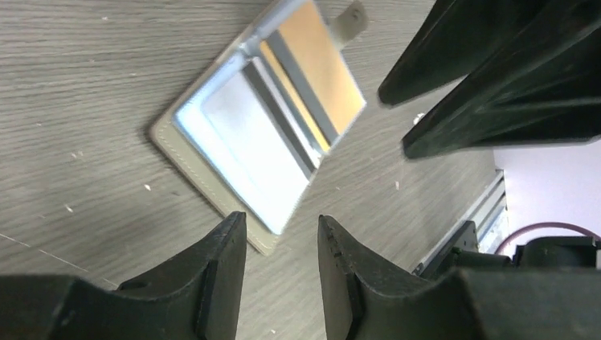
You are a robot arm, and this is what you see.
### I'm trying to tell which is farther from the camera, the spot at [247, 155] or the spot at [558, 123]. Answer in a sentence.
Depth comparison of the spot at [247, 155] and the spot at [558, 123]: the farther is the spot at [247, 155].

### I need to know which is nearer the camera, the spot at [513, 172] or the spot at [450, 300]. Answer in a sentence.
For the spot at [513, 172] versus the spot at [450, 300], closer to the camera is the spot at [450, 300].

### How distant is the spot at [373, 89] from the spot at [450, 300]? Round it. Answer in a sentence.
Taking depth into account, the spot at [450, 300] and the spot at [373, 89] are 30 cm apart.

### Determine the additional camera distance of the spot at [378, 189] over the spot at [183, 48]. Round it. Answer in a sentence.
The front-to-back separation from the spot at [183, 48] back to the spot at [378, 189] is 14 cm.

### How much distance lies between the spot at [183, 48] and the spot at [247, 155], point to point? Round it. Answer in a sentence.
From the spot at [183, 48] to the spot at [247, 155] it is 7 cm.

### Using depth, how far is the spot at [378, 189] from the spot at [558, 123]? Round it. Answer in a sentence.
A string stretched from the spot at [378, 189] to the spot at [558, 123] would measure 18 cm.

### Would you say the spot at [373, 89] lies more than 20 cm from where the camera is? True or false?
True

